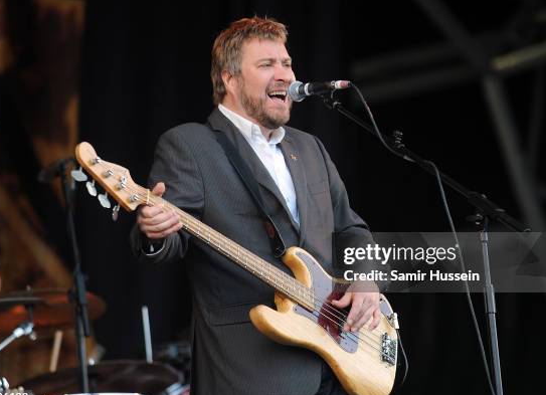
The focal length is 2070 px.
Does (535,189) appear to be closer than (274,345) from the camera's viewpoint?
No

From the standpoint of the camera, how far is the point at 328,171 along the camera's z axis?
7.91 metres

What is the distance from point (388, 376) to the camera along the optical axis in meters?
7.26

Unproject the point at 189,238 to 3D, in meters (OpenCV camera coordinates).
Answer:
(-0.28, 0.14, 6.98)

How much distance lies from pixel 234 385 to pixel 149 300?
21.1 feet

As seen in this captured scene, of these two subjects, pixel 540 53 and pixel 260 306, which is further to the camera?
pixel 540 53

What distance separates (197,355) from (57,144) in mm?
5994

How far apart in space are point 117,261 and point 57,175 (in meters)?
2.99

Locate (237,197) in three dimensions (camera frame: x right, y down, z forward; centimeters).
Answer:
(-12, 0, 706)

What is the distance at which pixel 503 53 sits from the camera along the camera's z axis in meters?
16.6

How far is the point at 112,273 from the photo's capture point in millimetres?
12926

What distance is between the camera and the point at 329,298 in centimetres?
710

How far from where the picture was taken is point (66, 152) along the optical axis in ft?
41.8

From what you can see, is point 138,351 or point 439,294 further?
point 439,294

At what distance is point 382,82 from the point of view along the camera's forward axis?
687 inches

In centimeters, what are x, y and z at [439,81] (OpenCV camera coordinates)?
(139, -96, 1721)

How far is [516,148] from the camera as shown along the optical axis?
1693 centimetres

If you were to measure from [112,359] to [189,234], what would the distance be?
245 inches

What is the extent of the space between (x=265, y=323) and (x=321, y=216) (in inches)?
41.7

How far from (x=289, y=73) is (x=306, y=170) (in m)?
0.37

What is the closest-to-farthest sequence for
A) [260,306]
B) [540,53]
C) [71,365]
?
[260,306], [71,365], [540,53]

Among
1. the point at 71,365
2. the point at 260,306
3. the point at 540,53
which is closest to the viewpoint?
the point at 260,306

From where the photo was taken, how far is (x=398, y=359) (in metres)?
7.57
